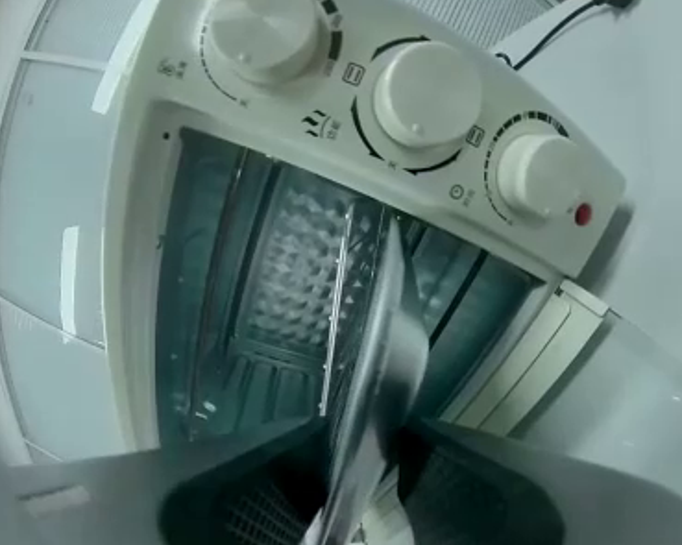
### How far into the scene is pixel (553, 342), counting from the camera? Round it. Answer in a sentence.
Pixel (553, 342) sits 13 cm from the camera.

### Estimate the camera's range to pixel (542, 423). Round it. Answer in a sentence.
Pixel (542, 423) lies at roughly 14 cm from the camera.

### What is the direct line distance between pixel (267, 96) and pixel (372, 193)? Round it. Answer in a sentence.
The distance of pixel (267, 96) from pixel (372, 193) is about 6 cm.

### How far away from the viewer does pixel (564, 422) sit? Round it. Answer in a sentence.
Pixel (564, 422) sits 12 cm from the camera.

